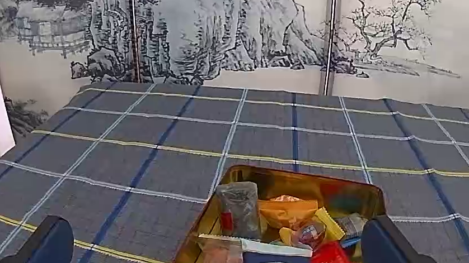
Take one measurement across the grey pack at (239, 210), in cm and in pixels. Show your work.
Actual size ≈ 3.5 cm
Endpoints: (221, 213), (257, 209)
Size in pixels = √((257 - 221)² + (213 - 209)²) = 36 px
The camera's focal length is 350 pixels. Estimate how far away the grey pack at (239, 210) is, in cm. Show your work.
Depth = focal length · actual size / size in pixels = 350 · 3.5 / 36 = 34.0 cm
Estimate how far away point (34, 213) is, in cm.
36.9
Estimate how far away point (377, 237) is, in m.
0.093
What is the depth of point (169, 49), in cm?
86.1
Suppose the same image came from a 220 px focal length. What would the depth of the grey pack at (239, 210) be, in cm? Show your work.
Depth = focal length · actual size / size in pixels = 220 · 3.5 / 36 = 21.4 cm
